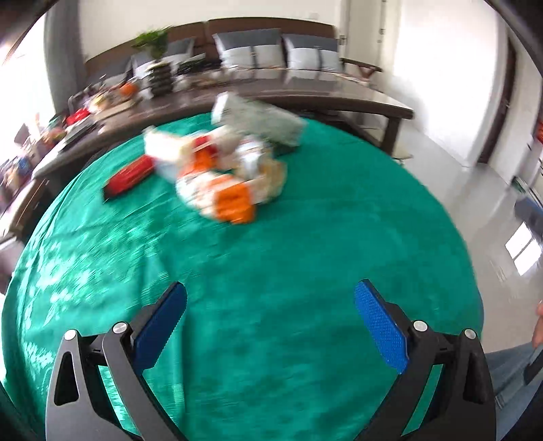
**Work out how far the red packet at [127, 176] is from the camera's viewpoint. [metres]**
It's 0.23 m away.

**depth of the grey-white carton at [258, 119]
[metres]**
About 0.24 m.

**Is the camera more than 0.08 m away from the green-clothed table at [272, 258]? (yes/no)**
Yes.

**Relative to pixel [206, 340], how far back does pixel [127, 285] sit in metres?**
Pixel [127, 285] is farther by 0.02 m.

**Can you tell how far pixel [359, 77] is from the camera in metres?**
Looks like 1.46 m.

**Work out how far pixel [206, 340] is from pixel [359, 77]. [metres]**
Just about 2.20 m.

**Say whether pixel [110, 114] is located less than 0.2 m from the camera that shot this. (yes/no)**
No.

**Tell me the distance from the camera to pixel [350, 74]. [metres]**
About 1.64 m from the camera.

